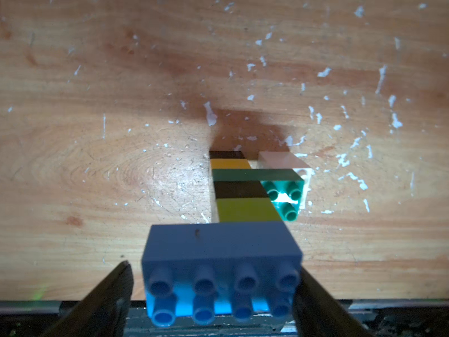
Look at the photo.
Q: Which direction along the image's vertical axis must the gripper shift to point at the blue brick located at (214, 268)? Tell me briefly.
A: Up.
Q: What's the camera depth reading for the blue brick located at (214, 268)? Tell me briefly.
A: Depth: 7.1 centimeters.
